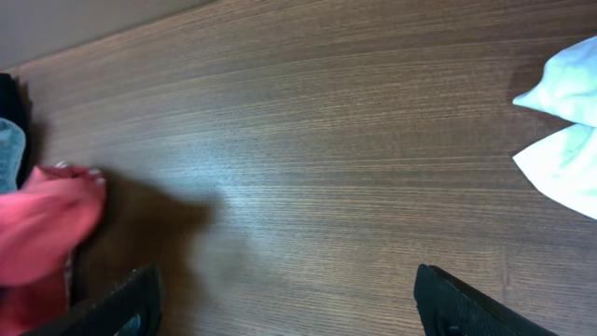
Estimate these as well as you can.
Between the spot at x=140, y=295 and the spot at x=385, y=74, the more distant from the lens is the spot at x=385, y=74.
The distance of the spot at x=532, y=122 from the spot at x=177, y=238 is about 36.4 cm.
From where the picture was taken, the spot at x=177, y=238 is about 35.1 cm away.
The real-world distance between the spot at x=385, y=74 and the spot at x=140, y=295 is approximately 27.0 cm.
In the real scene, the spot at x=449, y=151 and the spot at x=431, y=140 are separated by 1.7 cm, point to point.
